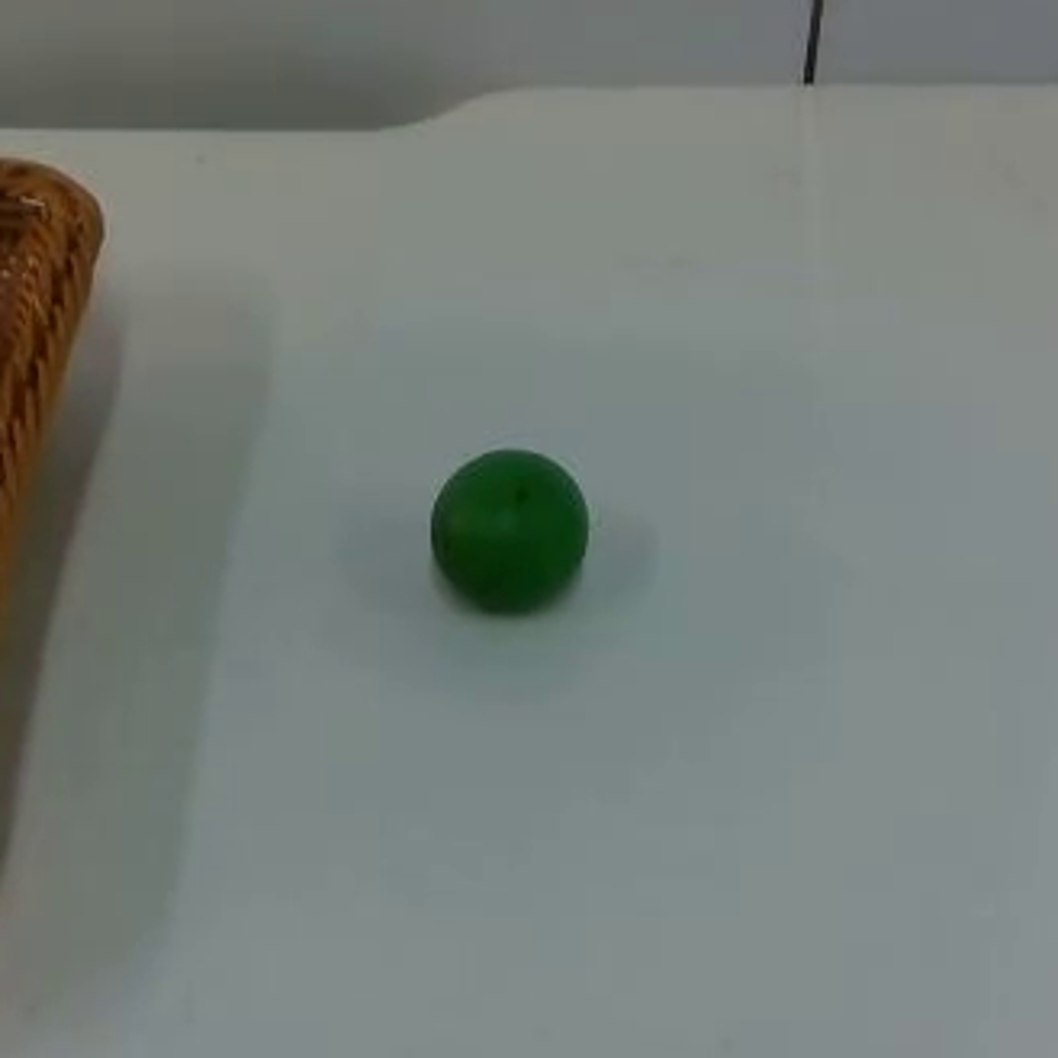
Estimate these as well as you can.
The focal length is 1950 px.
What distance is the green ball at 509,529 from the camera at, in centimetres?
Looks like 53.0 cm.
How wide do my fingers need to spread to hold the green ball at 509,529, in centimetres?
Approximately 4.4 cm.
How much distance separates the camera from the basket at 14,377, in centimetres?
Roughly 53.0 cm from the viewpoint.
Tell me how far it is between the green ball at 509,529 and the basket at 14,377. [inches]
The distance is about 5.5 in.
